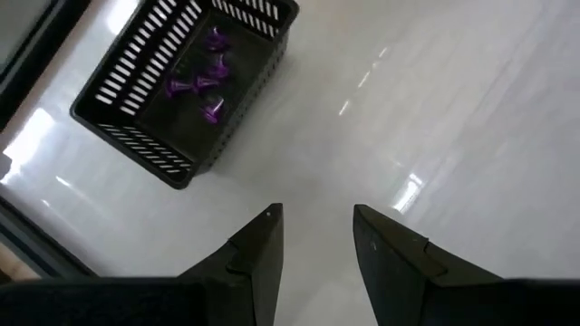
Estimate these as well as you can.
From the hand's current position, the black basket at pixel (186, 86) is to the left.
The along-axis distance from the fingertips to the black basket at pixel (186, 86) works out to 174mm.
